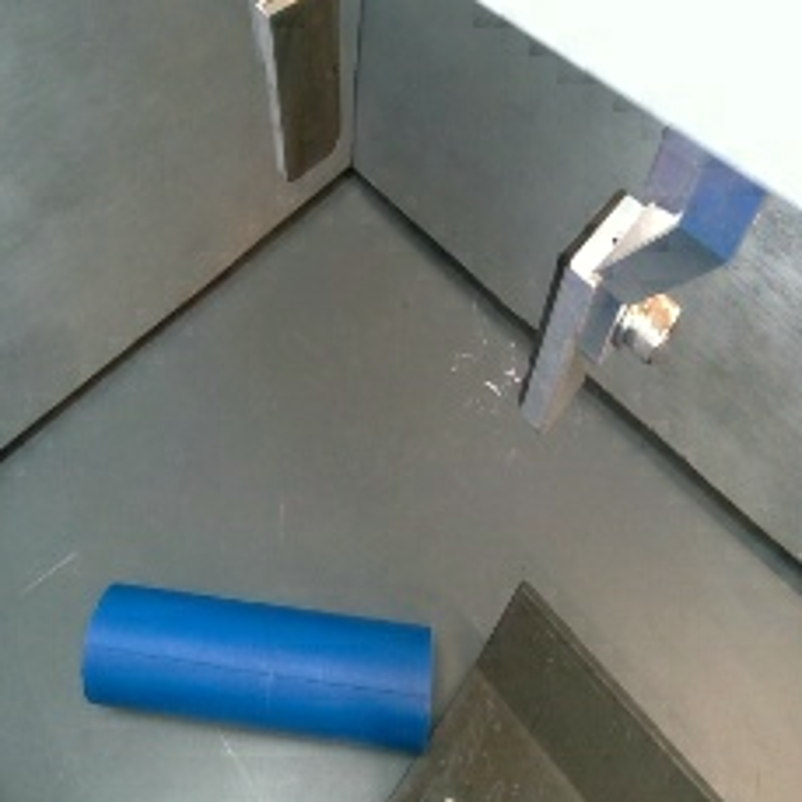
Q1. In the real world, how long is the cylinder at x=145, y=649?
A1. Looks like 147 millimetres.

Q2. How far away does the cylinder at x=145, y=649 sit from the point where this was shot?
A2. Roughly 234 millimetres.

